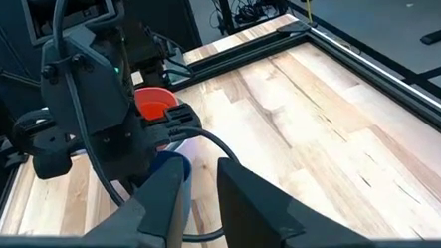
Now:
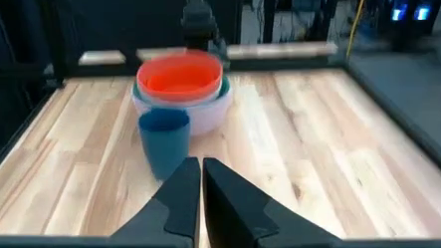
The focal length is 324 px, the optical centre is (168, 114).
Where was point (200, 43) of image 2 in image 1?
[153, 64]
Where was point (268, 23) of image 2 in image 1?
[222, 0]
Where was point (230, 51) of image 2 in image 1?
[188, 58]
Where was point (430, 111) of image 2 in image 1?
[405, 32]
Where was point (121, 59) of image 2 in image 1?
hidden
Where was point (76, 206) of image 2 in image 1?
out of view
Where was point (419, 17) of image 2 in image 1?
out of view
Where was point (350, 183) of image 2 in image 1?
[356, 185]
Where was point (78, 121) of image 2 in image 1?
[49, 197]
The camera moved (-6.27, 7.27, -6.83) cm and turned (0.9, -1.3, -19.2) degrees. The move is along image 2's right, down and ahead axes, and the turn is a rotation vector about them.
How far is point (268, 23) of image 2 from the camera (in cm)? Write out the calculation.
Same point in image 1: (222, 0)
Lens distortion: small
Corrected for the turn = (222, 0) rotated by (-0.9, 1.3, 19.2) degrees = (263, 30)
Shift in y = 30 - 23 = 7 px, too small to triangulate
Depth ~ 279.6 cm
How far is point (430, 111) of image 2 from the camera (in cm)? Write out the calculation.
Same point in image 1: (405, 32)
Lens distortion: small
Corrected for the turn = (405, 32) rotated by (-0.9, 1.3, 19.2) degrees = (429, 121)
Shift in y = 121 - 111 = 10 px
Pixels from centre = 121 - 114 = 7 px
Depth = (focal length * move down - pixels from centre * move ahead) / shift = (324 * 7.27 - 7 * (-6.83)) / 10 = (2355.48 - (-47.81)) / 10 = 2403.29 / 10 = 240.3 cm
